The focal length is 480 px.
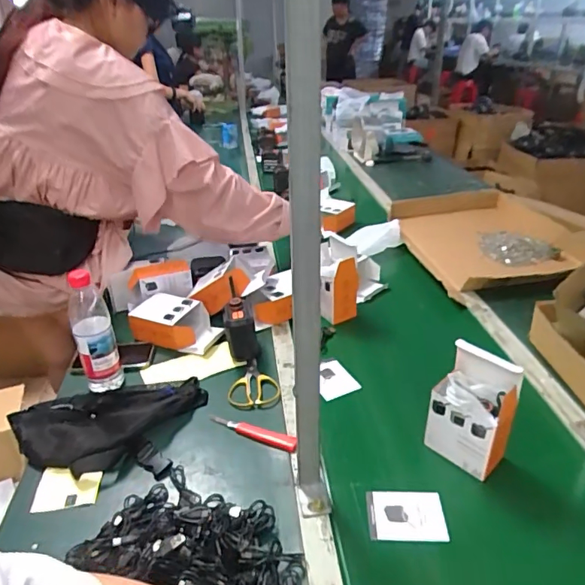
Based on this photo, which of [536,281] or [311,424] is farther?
[536,281]

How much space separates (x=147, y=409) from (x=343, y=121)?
189.8 centimetres

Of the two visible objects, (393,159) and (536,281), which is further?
(393,159)

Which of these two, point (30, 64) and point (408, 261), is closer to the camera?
point (30, 64)

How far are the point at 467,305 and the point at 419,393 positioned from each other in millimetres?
338

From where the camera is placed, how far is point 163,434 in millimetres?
767

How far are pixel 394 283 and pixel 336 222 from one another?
0.307 m

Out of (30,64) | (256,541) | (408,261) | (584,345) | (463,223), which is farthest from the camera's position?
(463,223)

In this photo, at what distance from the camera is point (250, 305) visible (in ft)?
3.329

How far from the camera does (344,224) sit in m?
1.526

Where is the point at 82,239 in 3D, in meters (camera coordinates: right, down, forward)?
(-0.502, -0.127, 1.156)

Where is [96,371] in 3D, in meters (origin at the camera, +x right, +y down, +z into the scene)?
(-0.334, 0.135, 0.826)

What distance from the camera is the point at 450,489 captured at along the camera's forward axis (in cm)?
67.8

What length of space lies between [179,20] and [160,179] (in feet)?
1.153

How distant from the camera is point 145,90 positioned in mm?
981

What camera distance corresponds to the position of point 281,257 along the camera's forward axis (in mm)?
1185

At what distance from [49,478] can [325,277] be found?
1.977 feet

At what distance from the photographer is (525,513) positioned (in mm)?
646

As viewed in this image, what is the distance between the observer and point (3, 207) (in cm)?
110.8

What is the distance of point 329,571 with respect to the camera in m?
0.576

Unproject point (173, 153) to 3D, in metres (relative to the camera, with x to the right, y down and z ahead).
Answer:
(-0.248, -0.291, 1.010)

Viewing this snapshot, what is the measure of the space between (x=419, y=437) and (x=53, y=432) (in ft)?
1.857

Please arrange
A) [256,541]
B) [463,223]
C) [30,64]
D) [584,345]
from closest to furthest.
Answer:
[256,541] → [584,345] → [30,64] → [463,223]
